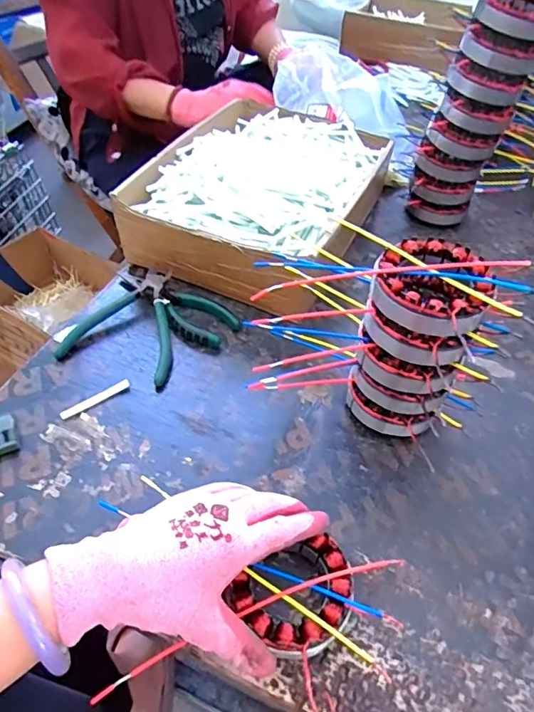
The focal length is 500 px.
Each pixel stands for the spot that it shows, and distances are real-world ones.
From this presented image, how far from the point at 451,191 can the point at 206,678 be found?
0.726 metres

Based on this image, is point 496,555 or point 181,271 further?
point 181,271

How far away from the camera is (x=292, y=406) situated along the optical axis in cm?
48.2

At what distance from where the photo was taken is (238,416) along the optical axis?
0.470 metres

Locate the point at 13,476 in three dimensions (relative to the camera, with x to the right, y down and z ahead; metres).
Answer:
(-0.211, 0.101, 0.417)

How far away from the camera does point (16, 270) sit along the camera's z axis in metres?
1.071

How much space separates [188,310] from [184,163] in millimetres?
183

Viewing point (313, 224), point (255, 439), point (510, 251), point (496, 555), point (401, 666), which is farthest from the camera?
point (510, 251)

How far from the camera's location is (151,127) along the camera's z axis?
0.862 m

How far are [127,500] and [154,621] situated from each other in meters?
0.139

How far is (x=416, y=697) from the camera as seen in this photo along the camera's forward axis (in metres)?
0.326

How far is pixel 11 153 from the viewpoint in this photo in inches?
46.89

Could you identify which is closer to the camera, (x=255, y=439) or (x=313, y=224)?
(x=255, y=439)

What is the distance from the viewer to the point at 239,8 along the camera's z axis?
39.21 inches

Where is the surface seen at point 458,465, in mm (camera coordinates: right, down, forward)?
(170, 97, 444)

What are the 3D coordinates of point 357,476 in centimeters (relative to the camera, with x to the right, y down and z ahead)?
(7.8, 10.4, 43.3)

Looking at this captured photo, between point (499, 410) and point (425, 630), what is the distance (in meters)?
0.223

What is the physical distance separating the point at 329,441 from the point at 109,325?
262 mm

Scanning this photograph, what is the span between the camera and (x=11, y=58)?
104.3cm

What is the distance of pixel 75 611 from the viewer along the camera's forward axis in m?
0.267

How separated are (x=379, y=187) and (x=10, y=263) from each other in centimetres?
78.5

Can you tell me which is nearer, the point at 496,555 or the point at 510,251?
the point at 496,555

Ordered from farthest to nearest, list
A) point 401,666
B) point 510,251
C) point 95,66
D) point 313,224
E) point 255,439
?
point 95,66 → point 510,251 → point 313,224 → point 255,439 → point 401,666
